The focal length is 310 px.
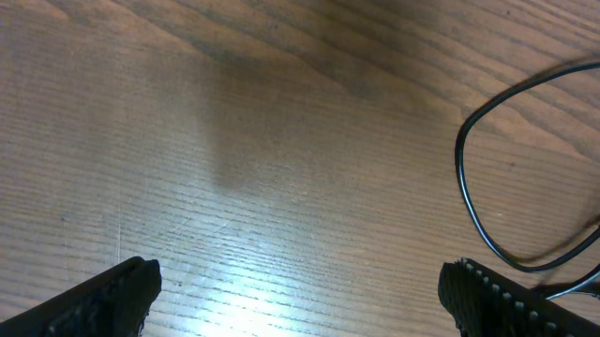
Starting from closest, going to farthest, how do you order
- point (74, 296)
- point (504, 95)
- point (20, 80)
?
point (74, 296) < point (20, 80) < point (504, 95)

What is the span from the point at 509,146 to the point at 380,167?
0.094 meters

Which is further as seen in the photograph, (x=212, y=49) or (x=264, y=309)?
(x=264, y=309)

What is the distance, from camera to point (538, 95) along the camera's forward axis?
206mm

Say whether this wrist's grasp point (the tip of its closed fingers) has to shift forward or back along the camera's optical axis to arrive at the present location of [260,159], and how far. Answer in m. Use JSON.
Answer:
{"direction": "forward", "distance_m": 0.091}

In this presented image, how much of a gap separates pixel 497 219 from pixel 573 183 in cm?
6.4

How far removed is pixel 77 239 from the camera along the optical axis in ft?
0.580

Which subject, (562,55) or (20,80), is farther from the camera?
(562,55)

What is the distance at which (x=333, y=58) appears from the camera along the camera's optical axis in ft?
0.609

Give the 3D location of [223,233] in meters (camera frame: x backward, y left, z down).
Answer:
(-0.188, 0.049, 0.040)

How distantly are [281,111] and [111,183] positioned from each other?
4.26 inches

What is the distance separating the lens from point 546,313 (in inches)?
2.49

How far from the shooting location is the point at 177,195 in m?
0.182

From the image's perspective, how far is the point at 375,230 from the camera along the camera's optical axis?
0.659ft

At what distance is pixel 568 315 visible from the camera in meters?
0.063

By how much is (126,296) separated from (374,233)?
153 millimetres

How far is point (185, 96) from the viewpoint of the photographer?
0.177 meters

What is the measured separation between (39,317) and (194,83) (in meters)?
0.142

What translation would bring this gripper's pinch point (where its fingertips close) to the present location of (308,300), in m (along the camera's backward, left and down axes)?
(-0.105, -0.005, 0.053)

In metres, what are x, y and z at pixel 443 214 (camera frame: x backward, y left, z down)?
(-0.206, -0.096, 0.031)

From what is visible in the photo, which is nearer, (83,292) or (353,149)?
(83,292)

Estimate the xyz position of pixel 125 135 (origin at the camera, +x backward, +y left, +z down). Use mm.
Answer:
(-175, 102, -20)

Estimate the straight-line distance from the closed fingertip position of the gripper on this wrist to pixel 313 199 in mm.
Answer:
99

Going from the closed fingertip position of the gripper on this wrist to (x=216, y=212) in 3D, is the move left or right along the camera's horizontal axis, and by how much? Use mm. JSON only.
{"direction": "left", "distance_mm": 52}

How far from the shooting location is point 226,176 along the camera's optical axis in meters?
0.185

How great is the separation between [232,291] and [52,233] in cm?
11.0

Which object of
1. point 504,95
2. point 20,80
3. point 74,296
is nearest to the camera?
point 74,296
